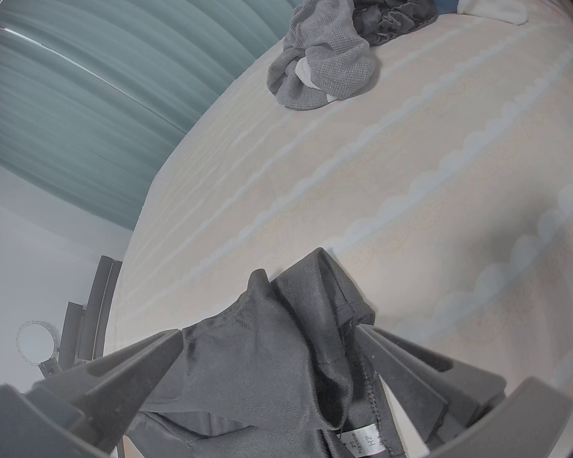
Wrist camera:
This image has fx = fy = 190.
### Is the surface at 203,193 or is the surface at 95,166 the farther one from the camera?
the surface at 95,166

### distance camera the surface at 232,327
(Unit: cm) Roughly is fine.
about 16cm

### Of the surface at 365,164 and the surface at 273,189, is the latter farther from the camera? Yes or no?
yes

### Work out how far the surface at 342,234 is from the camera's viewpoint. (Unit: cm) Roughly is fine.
about 15cm

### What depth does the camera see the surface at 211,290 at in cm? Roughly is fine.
about 21cm

